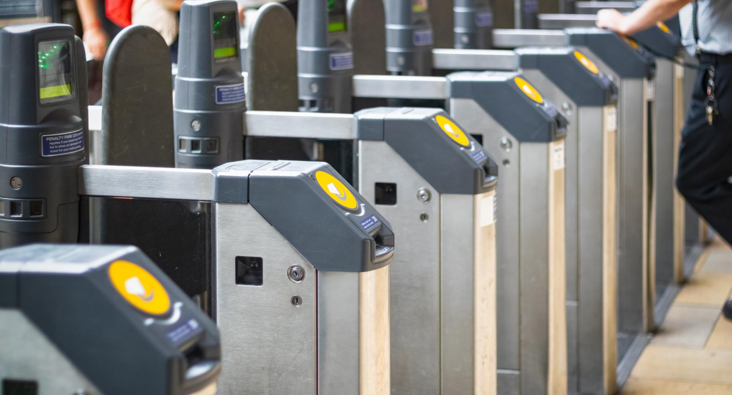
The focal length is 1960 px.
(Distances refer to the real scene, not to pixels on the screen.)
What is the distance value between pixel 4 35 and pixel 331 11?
2194 millimetres

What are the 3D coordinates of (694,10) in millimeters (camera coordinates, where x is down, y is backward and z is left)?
(-619, -6461, -1086)

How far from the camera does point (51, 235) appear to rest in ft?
10.9

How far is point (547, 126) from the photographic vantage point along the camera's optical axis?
4.74 metres

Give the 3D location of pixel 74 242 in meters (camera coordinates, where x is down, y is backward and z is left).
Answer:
(0.08, -3.40, 0.51)

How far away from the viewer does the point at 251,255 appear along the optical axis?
3.14m

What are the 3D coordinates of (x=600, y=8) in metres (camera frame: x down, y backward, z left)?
(-0.97, -10.03, -1.20)

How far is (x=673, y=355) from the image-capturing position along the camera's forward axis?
671 centimetres

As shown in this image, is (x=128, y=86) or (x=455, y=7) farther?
(x=455, y=7)

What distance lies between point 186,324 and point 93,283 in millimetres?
154

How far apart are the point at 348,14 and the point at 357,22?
0.21 meters

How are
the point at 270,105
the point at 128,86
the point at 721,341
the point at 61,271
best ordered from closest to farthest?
the point at 61,271, the point at 128,86, the point at 270,105, the point at 721,341

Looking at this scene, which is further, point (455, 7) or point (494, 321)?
point (455, 7)

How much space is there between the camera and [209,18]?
4.09 metres

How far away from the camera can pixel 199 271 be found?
329 centimetres

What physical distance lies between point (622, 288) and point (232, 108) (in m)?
3.06

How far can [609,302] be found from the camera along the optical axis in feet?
19.6

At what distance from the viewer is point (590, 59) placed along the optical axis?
22.1 feet

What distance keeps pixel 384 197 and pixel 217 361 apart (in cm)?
192

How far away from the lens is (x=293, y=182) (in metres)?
3.01

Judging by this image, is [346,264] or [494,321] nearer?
[346,264]

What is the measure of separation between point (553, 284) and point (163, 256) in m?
1.83

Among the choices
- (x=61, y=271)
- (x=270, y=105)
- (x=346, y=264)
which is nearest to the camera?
(x=61, y=271)
